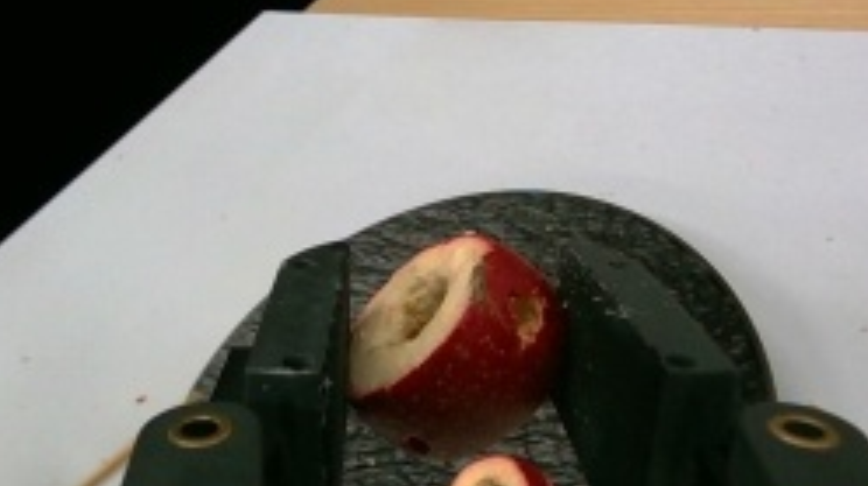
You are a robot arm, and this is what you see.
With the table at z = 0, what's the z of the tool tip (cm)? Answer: ~13.9cm.
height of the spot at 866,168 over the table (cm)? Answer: ~0.0cm.
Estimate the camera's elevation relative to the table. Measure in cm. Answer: ~21.6cm.
